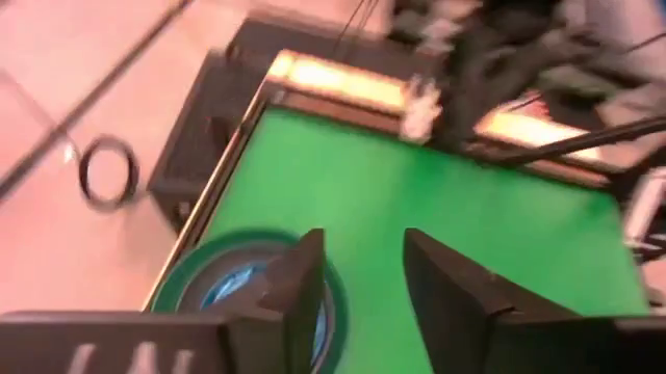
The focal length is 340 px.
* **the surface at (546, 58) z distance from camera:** 10.4 inches.
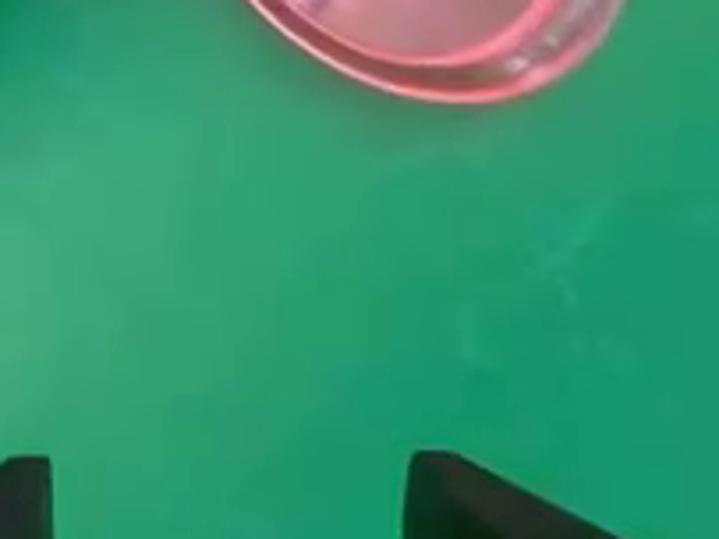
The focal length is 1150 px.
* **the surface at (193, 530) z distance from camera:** 12.2 inches.
